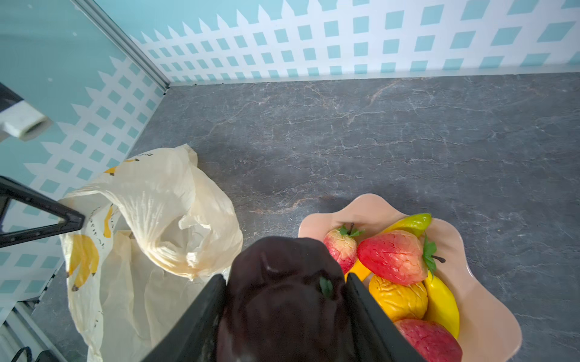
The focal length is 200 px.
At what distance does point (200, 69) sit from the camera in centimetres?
65.5

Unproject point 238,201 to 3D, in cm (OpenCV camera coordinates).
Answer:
(-10.2, 5.1, 44.4)

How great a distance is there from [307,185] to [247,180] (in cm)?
14.2

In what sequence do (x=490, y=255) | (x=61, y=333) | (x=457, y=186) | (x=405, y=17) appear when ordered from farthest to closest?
1. (x=61, y=333)
2. (x=405, y=17)
3. (x=457, y=186)
4. (x=490, y=255)

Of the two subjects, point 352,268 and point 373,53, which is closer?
point 352,268

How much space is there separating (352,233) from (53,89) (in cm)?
81.6

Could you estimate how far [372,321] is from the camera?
0.062 meters

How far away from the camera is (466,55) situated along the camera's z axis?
15.53 inches

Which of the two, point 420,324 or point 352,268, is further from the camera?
point 352,268

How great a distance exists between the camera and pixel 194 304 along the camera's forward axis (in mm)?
66

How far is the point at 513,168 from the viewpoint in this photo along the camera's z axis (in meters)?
0.315

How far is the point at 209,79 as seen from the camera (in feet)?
2.234

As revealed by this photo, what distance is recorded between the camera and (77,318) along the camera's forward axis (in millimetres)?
240

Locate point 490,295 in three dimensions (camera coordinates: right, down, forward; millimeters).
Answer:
(222, 122, 220)

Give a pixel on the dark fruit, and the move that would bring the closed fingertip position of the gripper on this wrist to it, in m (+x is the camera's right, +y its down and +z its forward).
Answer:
(282, 301), offset (-0.002, -0.011, -0.027)

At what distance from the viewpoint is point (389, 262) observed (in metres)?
0.237

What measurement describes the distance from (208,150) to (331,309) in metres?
0.531

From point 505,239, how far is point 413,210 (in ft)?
0.369
